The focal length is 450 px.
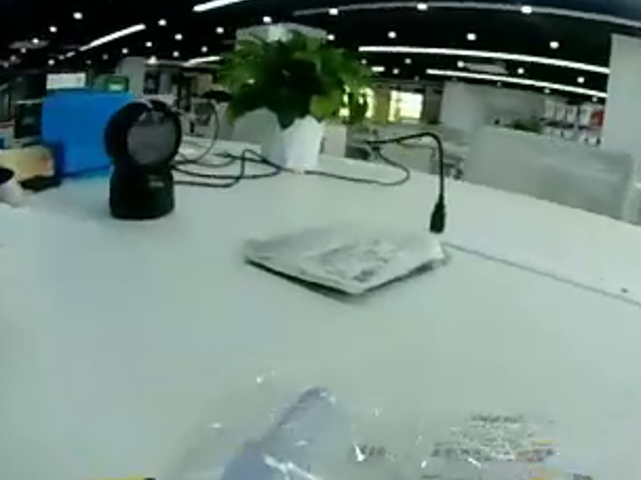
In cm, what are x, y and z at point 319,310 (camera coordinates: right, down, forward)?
(-0.1, 4.7, 29.6)

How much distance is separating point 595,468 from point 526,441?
37 millimetres

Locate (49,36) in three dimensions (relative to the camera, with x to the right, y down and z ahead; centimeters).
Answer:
(-418.4, -317.3, 542.2)

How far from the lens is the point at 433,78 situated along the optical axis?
5.00 m

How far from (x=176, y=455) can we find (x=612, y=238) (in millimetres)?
704

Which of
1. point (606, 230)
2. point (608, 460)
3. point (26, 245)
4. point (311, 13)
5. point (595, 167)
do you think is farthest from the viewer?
point (311, 13)

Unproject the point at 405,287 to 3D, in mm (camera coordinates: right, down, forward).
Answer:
(67, 37, 346)

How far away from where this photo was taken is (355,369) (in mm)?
229

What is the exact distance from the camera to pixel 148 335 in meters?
0.24

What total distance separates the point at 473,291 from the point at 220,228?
0.27 metres

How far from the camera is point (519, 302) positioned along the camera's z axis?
1.102ft

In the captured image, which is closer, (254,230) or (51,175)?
(254,230)

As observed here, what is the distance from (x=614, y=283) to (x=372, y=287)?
0.918 feet

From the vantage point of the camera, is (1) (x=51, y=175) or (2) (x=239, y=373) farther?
(1) (x=51, y=175)

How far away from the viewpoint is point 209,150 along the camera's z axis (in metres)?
1.15

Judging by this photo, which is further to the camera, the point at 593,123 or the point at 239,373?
the point at 593,123

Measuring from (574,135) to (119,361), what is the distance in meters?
5.56

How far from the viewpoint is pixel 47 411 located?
0.17m

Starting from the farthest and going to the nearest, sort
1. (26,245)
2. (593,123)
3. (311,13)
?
(311,13), (593,123), (26,245)

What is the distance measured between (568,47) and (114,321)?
588.3 cm

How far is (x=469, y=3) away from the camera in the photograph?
14.661ft

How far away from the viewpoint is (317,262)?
35.3 centimetres

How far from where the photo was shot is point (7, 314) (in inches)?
9.67
